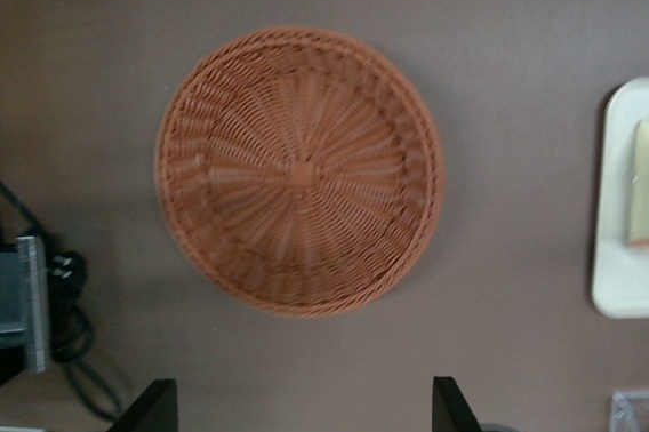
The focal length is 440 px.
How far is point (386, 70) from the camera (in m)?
0.419
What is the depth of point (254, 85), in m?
0.465
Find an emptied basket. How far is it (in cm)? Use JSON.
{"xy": [301, 170], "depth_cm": 48.5}
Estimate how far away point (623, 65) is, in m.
0.466
